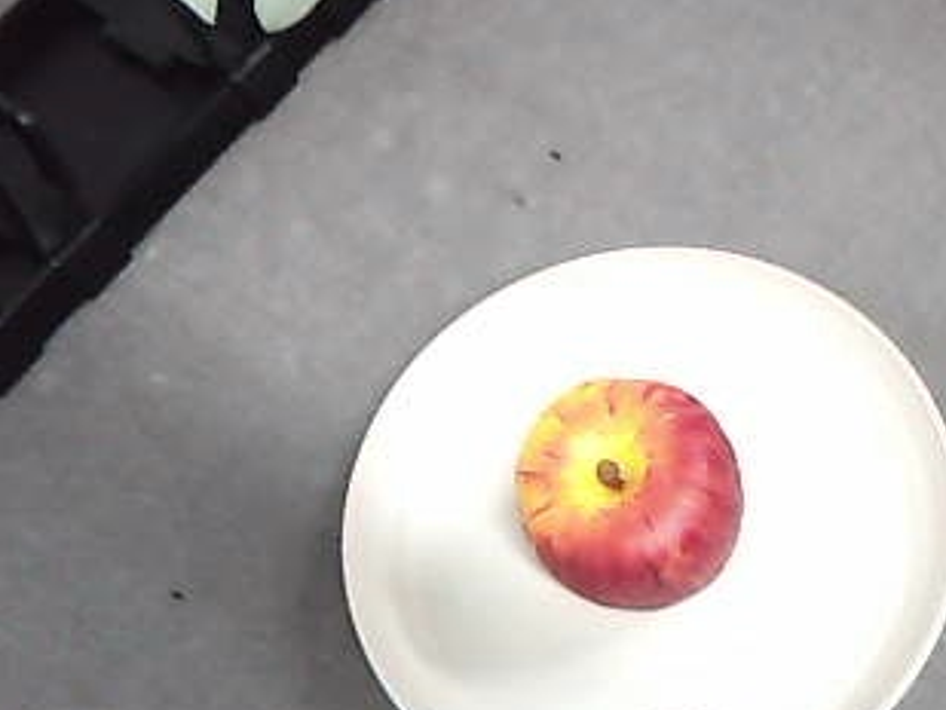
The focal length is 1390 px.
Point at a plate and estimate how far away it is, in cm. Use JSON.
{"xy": [531, 683], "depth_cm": 44.7}
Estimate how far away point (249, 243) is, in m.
0.535
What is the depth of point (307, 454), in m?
0.497
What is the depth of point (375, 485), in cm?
47.0
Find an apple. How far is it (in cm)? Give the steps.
Pixel: (629, 469)
Endpoints: (630, 381), (630, 607)
Span in the image = 607 - 381 = 226 px
Physical span ≈ 7.2 cm
Depth = focal length · physical span / span in the image = 1390 · 7.2 / 226 = 44.3 cm
